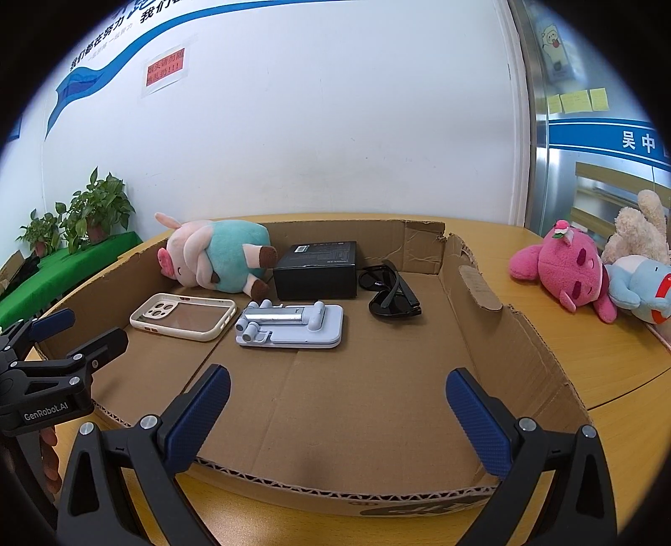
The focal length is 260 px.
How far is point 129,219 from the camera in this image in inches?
36.40

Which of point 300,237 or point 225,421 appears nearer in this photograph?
point 225,421

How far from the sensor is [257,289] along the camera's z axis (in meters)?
0.307

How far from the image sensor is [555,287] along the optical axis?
0.960 ft

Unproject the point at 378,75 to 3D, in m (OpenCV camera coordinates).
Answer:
(0.135, -0.704, 0.618)

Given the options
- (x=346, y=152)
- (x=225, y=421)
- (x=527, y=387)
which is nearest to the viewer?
(x=527, y=387)

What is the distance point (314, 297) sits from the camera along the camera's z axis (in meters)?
0.316

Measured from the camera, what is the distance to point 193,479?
11.8 cm

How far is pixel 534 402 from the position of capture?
0.367 feet

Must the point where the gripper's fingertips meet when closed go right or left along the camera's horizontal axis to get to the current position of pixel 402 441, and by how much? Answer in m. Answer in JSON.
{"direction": "right", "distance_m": 0.043}

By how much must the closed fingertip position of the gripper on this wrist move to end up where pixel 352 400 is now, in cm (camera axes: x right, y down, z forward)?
(1.1, 4.8, 5.5)

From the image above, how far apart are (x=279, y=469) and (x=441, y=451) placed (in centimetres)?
10.5

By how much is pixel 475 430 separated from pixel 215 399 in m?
0.102

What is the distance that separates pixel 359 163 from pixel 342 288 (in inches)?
24.79

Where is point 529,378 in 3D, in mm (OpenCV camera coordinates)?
(123, 57, 123)

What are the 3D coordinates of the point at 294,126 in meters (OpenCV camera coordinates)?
(-0.144, -0.550, 0.730)

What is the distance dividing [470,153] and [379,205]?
1.266 feet

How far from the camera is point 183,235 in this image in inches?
11.74

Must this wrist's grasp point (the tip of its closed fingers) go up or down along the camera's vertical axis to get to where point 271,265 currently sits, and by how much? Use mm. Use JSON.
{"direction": "up", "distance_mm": 65}

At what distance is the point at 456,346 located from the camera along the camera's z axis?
23.1 centimetres

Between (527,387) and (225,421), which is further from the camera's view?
(225,421)

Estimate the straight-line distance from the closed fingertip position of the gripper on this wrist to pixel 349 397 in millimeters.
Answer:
74

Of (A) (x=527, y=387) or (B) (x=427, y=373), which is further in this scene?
(B) (x=427, y=373)

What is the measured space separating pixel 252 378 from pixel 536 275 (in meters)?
0.456

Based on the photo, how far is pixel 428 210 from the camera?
2.709ft

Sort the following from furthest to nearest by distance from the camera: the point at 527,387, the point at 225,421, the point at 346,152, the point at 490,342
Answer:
the point at 346,152 → the point at 490,342 → the point at 225,421 → the point at 527,387

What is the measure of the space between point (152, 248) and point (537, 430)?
44.6 cm
